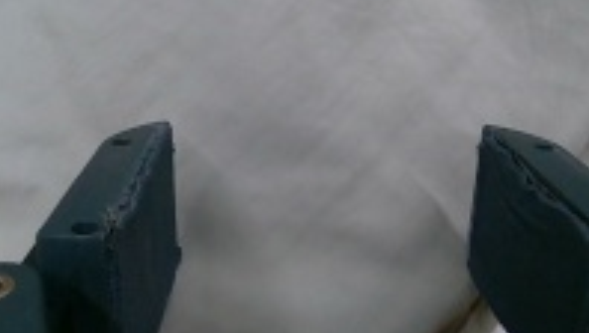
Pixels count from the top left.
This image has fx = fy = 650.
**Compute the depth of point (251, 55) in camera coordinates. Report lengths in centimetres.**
~15.4cm.

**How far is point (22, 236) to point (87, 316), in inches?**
~2.4in.

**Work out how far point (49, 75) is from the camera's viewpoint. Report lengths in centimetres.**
~15.6cm.

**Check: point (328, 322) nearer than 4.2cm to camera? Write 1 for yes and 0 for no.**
0

